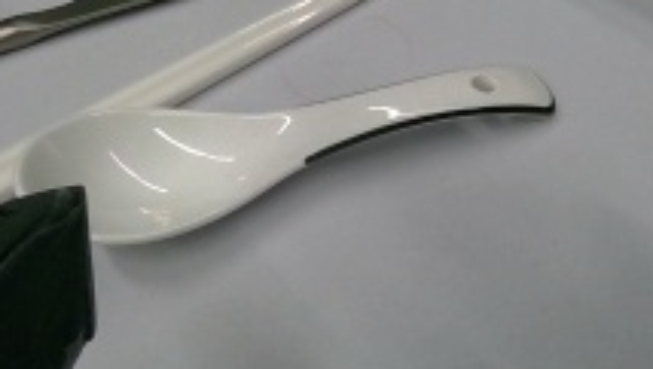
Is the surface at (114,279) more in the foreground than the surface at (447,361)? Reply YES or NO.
NO
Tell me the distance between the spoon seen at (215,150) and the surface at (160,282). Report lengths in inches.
Approximately 1.4 in
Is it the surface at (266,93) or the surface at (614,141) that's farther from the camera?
The surface at (266,93)
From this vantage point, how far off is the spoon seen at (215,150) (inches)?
Approximately 6.8 in
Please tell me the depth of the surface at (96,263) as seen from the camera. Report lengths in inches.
Approximately 6.5 in
